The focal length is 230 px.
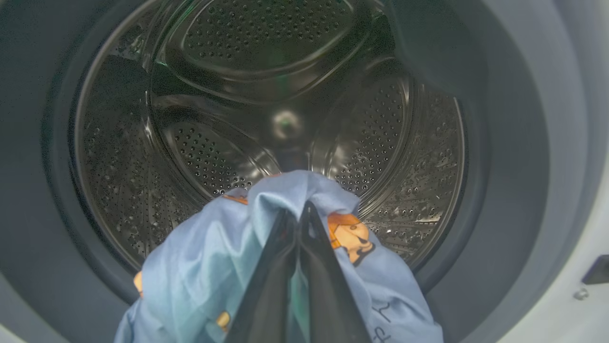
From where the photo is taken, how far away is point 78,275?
17.0cm

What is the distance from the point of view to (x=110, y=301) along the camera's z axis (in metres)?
0.18

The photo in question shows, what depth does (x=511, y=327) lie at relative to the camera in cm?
13.1

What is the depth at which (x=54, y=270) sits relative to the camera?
151mm

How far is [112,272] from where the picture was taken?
0.20m

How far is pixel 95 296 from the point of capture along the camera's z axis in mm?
175

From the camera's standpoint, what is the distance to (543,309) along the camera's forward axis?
131 millimetres

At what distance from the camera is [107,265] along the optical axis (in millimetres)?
203
